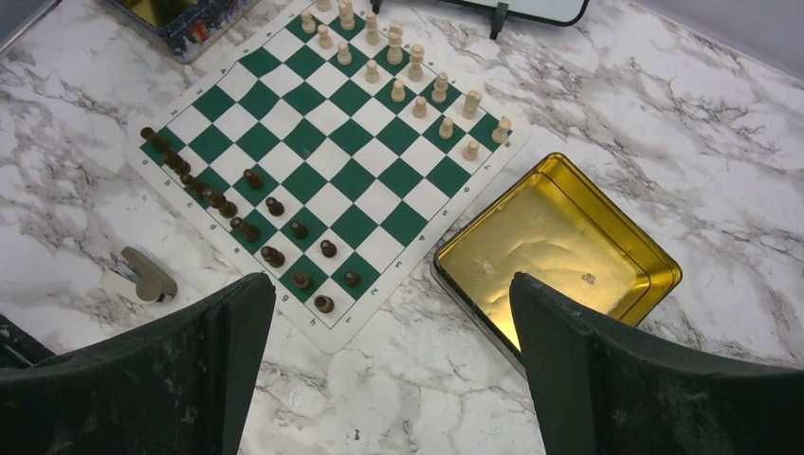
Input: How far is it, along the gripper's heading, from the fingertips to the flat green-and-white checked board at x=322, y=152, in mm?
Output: 279 millimeters
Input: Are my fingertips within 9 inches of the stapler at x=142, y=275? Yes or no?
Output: no
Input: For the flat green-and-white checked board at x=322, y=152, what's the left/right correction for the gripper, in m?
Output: left: 0.085 meters
